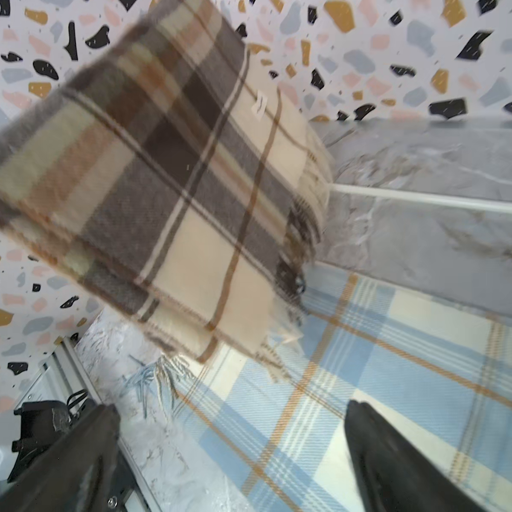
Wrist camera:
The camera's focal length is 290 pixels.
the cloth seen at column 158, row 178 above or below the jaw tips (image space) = above
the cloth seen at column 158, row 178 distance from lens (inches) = 8.3
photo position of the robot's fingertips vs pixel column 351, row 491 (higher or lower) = higher
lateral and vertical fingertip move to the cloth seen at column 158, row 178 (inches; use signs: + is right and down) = [-2.2, -1.6]
